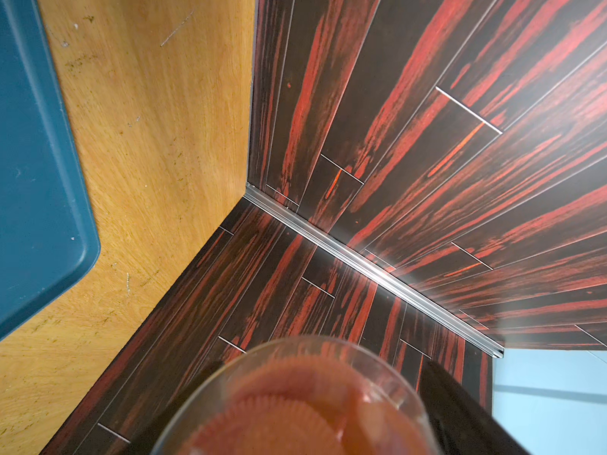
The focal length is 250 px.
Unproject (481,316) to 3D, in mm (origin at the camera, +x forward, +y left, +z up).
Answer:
(707, -519, -240)

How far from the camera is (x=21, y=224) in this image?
223mm

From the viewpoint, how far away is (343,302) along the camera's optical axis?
2.419ft

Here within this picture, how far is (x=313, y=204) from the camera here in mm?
685

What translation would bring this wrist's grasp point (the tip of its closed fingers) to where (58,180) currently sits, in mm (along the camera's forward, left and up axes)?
(137, 214, 89)

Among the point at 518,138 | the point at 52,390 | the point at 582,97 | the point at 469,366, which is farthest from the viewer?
the point at 469,366

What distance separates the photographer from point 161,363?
1.876 feet

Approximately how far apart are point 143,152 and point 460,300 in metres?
0.795

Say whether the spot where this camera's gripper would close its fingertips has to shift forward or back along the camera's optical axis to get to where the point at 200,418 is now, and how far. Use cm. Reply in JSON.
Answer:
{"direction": "back", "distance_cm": 2.3}

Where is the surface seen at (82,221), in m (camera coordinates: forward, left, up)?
(0.272, 0.221, 0.006)

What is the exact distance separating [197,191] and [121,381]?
0.403m

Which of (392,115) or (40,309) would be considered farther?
(392,115)

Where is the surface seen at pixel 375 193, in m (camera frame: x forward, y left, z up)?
(0.543, -0.157, 0.067)

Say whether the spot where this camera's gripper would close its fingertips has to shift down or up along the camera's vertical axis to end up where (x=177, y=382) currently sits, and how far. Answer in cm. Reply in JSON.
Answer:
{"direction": "down", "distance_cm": 26.4}

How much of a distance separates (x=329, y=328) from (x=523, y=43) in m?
0.644

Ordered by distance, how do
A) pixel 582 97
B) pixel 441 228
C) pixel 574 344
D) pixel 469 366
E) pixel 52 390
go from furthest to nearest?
pixel 469 366 → pixel 574 344 → pixel 441 228 → pixel 52 390 → pixel 582 97

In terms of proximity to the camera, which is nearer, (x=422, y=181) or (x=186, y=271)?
(x=422, y=181)

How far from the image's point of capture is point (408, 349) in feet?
2.418

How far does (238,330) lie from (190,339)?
10.5 centimetres

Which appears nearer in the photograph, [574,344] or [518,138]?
[518,138]

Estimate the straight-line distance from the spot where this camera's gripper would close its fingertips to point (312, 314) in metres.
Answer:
0.630

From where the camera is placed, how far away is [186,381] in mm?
573

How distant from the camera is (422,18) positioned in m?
0.290

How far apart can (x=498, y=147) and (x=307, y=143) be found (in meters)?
0.328

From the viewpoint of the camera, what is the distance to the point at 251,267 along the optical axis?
0.702 meters

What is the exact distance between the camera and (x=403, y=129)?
40.2 cm

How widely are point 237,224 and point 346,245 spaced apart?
1.064ft
